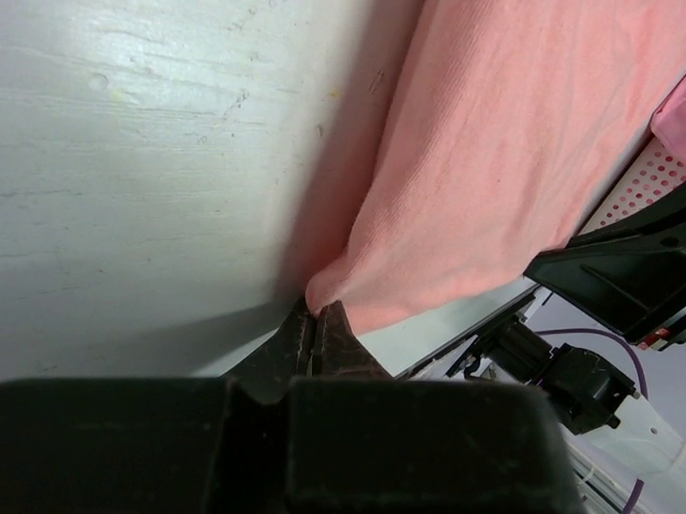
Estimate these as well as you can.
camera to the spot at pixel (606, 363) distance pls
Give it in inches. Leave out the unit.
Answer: 18.4
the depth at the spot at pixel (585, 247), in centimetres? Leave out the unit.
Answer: 25.9
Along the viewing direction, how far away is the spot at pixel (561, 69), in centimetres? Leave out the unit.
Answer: 15.7
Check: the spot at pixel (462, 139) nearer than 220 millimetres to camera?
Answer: Yes
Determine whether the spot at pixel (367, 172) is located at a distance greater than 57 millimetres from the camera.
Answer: Yes
